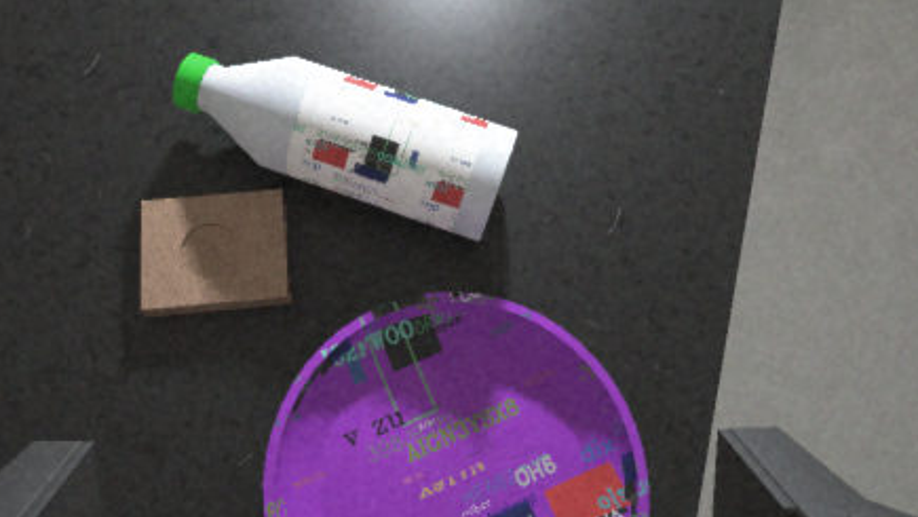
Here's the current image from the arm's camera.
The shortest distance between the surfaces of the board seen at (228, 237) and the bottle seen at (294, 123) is 0.8 cm.
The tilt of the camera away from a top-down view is 18 deg.
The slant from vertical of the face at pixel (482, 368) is 90 deg.
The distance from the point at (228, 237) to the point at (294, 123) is 7.3 cm.
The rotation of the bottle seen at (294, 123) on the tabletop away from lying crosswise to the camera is 18 deg.
